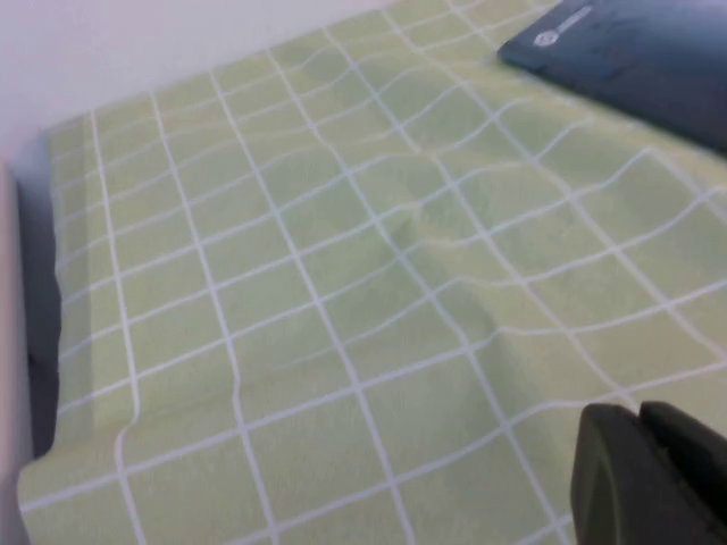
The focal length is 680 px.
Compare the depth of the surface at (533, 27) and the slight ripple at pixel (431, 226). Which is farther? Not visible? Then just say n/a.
surface at (533, 27)

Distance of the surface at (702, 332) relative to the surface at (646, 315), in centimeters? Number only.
2.5

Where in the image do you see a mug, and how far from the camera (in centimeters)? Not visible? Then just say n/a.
n/a

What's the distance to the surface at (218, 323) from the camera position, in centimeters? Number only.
38.7

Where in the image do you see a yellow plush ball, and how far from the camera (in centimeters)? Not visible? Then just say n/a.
n/a

